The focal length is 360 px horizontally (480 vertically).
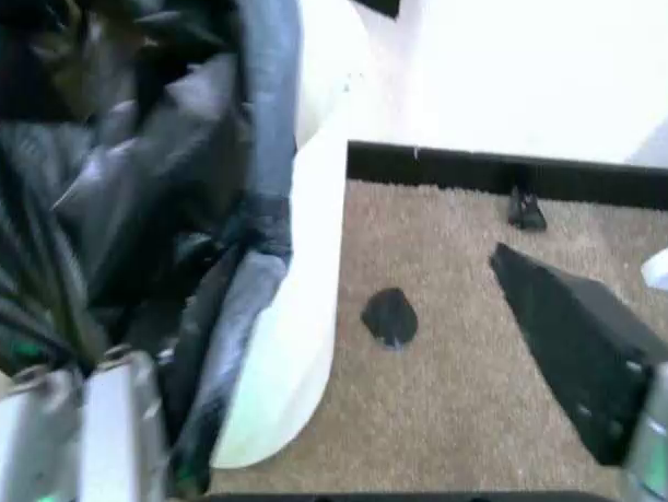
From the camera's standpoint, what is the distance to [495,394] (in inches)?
15.15

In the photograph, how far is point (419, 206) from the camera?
0.53m

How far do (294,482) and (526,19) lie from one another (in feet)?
1.49

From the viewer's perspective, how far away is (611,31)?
40.3 cm

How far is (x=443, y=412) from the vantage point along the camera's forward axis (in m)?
0.38

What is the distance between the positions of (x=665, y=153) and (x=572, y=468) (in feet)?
1.17

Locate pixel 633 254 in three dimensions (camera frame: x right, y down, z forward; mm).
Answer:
(407, 3, 483)

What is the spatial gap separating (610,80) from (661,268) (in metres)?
0.18

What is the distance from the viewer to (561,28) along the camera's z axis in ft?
1.34

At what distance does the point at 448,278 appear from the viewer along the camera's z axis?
465mm

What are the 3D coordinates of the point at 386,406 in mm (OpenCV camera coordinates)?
(56, 125, 381)

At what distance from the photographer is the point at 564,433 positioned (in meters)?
0.36

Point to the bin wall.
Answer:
[301,318]

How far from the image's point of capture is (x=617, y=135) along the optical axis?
1.545ft

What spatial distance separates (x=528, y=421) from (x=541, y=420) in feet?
0.04
